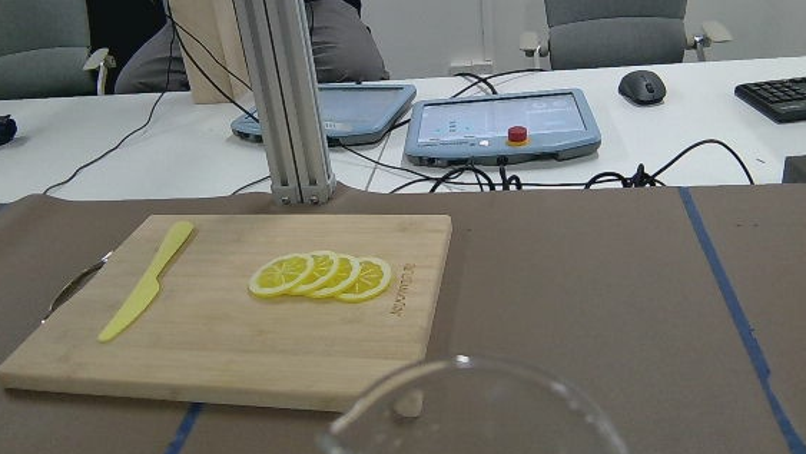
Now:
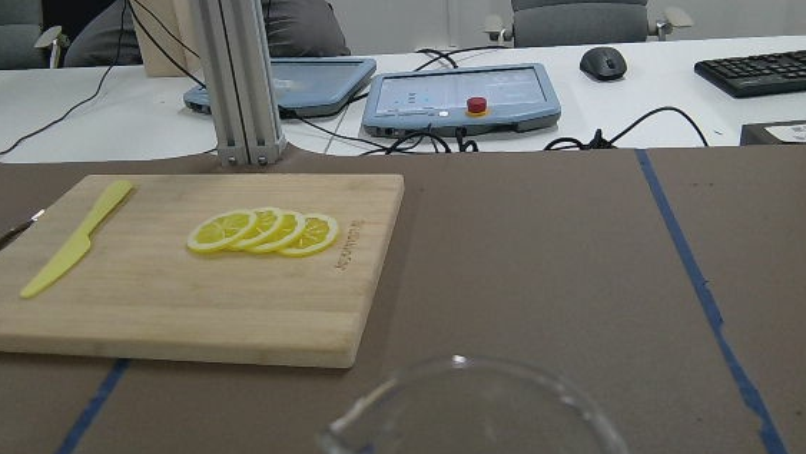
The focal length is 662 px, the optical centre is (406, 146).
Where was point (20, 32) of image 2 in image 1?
[69, 54]
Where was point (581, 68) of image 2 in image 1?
[620, 91]
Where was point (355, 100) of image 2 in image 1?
[397, 127]
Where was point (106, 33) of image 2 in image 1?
[155, 60]
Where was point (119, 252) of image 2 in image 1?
[186, 296]
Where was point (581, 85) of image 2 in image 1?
[620, 109]
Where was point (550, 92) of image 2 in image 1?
[589, 119]
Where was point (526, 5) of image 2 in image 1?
[561, 20]
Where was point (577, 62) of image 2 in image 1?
[615, 85]
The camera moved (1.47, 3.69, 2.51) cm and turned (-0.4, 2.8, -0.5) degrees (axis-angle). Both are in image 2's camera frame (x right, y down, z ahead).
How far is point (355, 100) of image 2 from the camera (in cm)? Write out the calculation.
In image 1: (397, 127)
Lens distortion: small
Without the rotation = (397, 127) rotated by (0.4, -2.8, 0.5) degrees = (365, 122)
Shift in y = 122 - 100 = 22 px
Pixels from centre = 122 - 146 = -24 px
Depth = (focal length * move down - pixels from centre * move ahead) / shift = (662 * 3.69 - (-24) * 2.51) / 22 = (2442.78 - (-60.24)) / 22 = 2503.02 / 22 = 113.8 cm
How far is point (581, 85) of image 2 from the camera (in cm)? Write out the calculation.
In image 1: (620, 109)
Lens distortion: small
Without the rotation = (620, 109) rotated by (0.4, -2.8, 0.5) degrees = (585, 107)
Shift in y = 107 - 85 = 22 px
Pixels from centre = 107 - 146 = -39 px
Depth = (focal length * move down - pixels from centre * move ahead) / shift = (662 * 3.69 - (-39) * 2.51) / 22 = (2442.78 - (-97.89)) / 22 = 2540.67 / 22 = 115.5 cm
